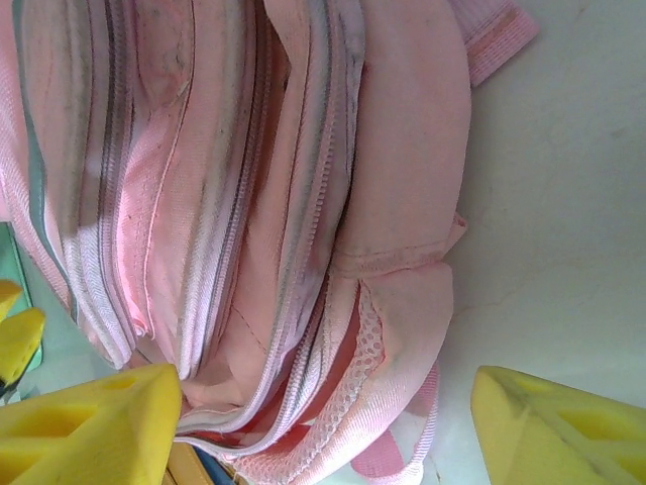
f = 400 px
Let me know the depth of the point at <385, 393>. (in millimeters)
about 133 millimeters
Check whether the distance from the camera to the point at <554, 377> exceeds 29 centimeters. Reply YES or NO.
NO
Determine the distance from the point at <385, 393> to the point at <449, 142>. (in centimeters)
about 8.6 centimeters
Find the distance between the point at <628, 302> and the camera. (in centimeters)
about 12.7 centimeters
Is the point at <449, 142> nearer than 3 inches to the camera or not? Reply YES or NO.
NO
